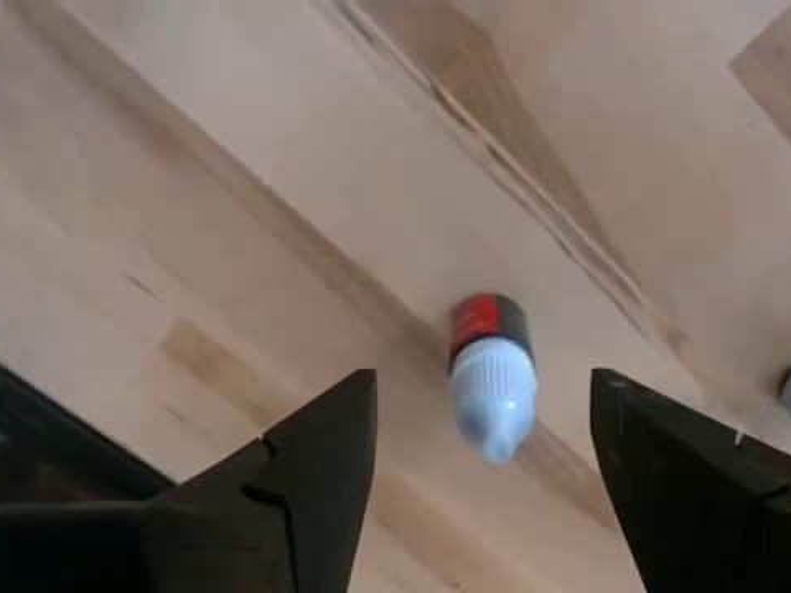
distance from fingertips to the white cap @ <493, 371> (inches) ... 0.4
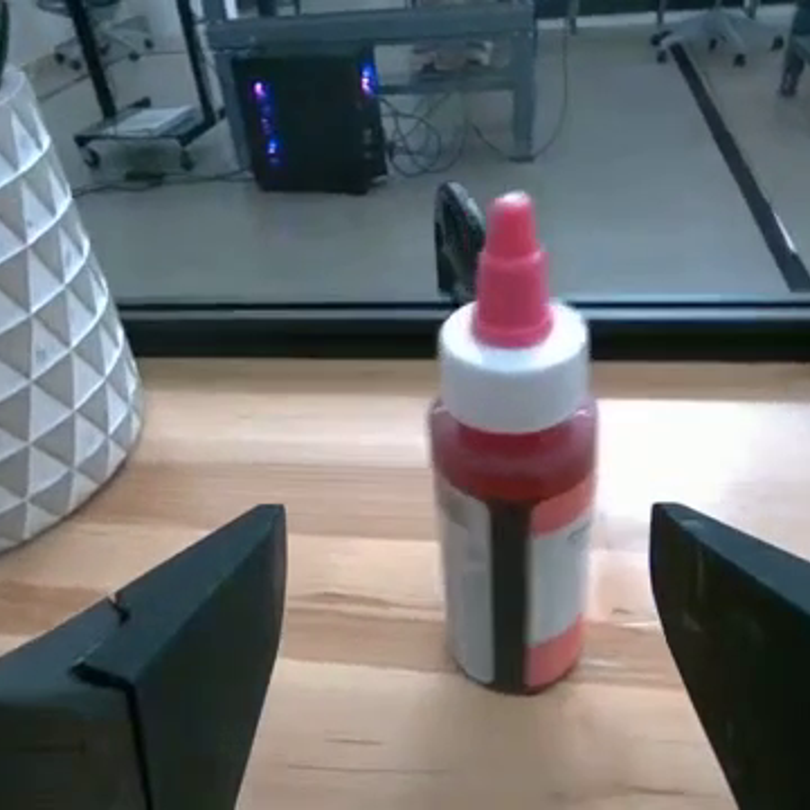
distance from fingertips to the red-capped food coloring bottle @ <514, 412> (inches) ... 1.2
